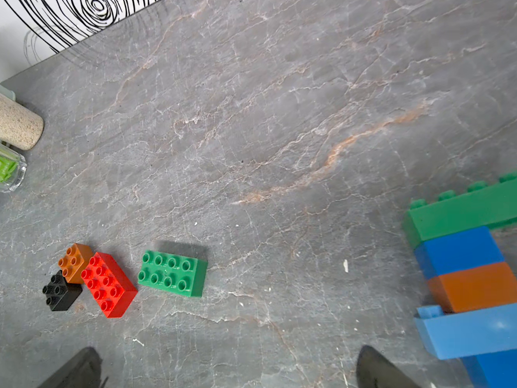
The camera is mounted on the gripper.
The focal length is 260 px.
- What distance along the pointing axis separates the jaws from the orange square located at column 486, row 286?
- 1.8 inches
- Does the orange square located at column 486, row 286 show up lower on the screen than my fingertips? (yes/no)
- no
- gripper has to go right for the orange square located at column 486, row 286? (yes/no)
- yes
